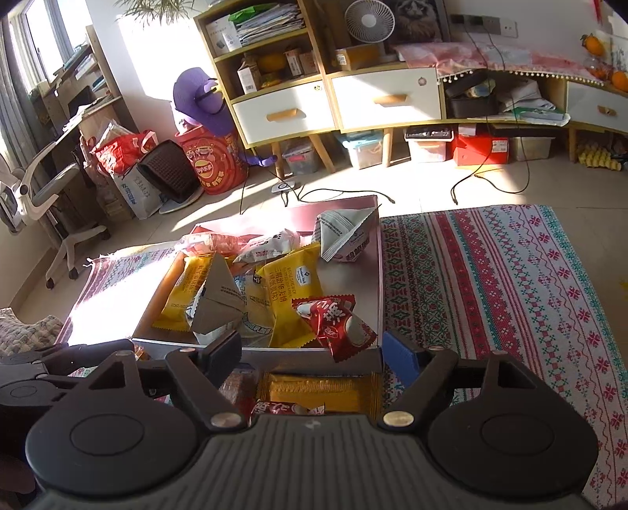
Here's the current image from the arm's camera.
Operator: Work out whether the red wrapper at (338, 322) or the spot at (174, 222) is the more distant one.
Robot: spot at (174, 222)
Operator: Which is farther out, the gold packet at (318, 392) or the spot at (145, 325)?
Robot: spot at (145, 325)
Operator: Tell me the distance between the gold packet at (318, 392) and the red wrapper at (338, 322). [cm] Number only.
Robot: 6.3
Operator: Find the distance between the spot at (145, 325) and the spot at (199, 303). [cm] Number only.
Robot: 10.5
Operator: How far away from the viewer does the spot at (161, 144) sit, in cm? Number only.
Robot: 129.7
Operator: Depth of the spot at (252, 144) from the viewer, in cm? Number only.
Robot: 107.9
